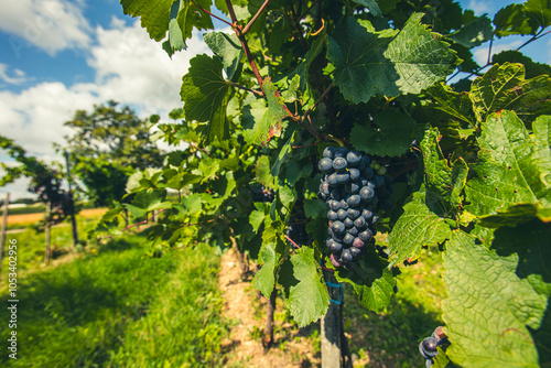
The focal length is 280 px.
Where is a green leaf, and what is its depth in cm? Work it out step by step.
Pixel: (387, 60)
Edges: (330, 60), (455, 57)
Size in pixels = √((455 - 330)² + (60 - 57)²) = 125 px
True size ≈ 13.8 cm
Depth = focal length × true size / size in pixels = 280 × 13.8 / 125 = 30.9 cm
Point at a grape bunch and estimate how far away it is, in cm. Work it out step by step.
Pixel: (352, 201)
Edges: (349, 267), (353, 151)
Size in pixels = √((353 - 349)² + (267 - 151)²) = 116 px
True size ≈ 14.1 cm
Depth = focal length × true size / size in pixels = 280 × 14.1 / 116 = 34.0 cm
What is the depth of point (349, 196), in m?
0.344
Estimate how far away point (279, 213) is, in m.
0.434
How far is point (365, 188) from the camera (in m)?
0.333
